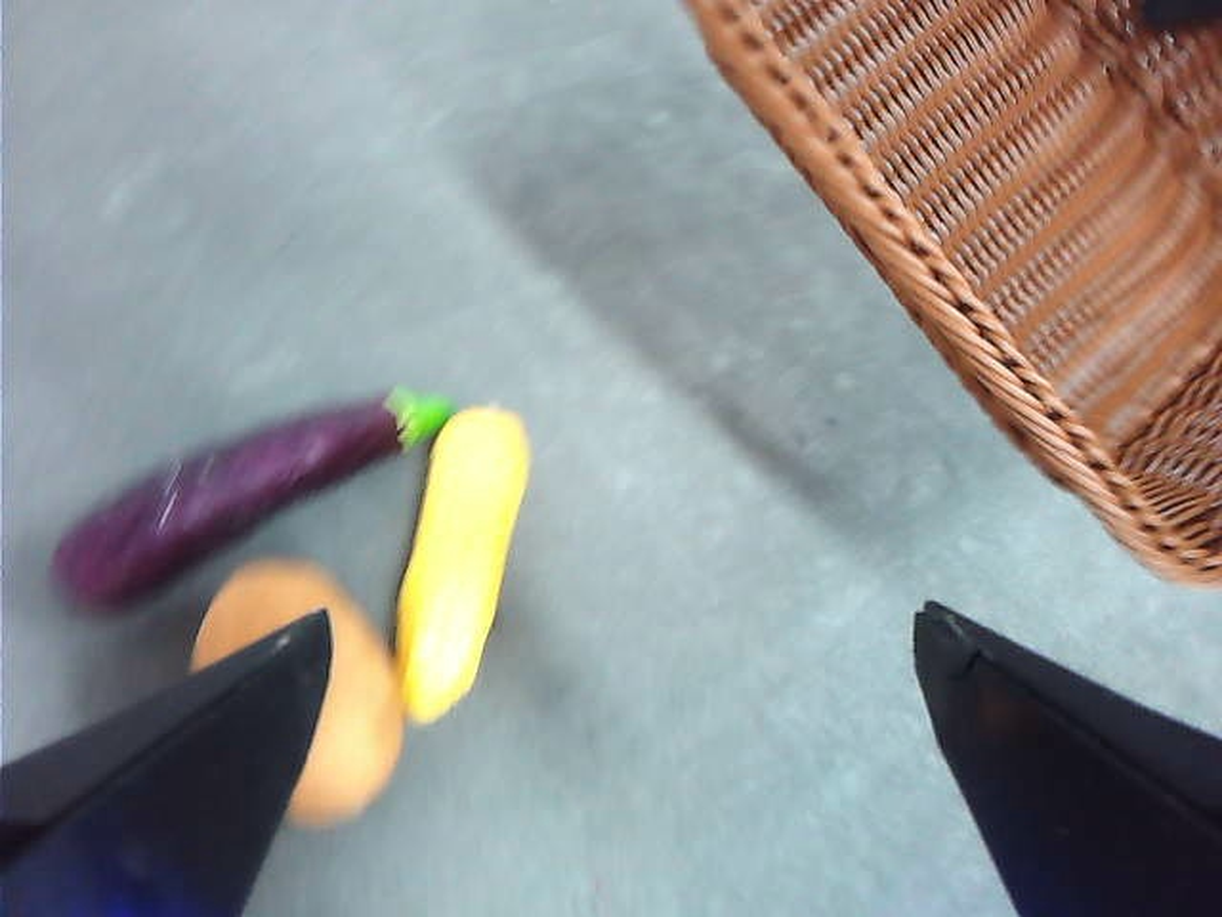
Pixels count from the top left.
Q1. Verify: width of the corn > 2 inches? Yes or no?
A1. no

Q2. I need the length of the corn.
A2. 5.5 inches

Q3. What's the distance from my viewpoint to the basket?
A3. 14.2 inches

